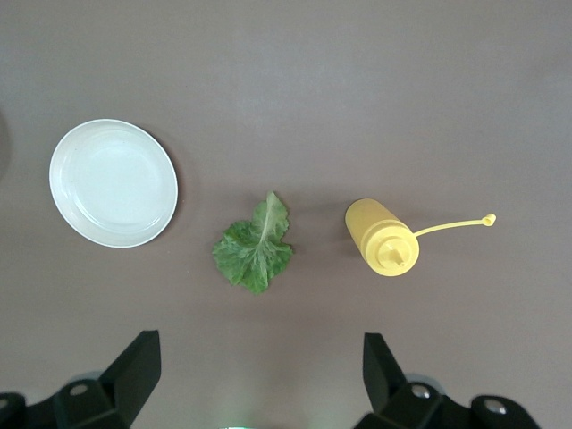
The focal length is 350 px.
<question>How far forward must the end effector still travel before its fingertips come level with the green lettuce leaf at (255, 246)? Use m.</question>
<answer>0.385</answer>
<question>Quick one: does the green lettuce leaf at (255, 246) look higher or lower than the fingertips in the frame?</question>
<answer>higher</answer>
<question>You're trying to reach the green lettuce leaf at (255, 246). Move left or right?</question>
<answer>left</answer>
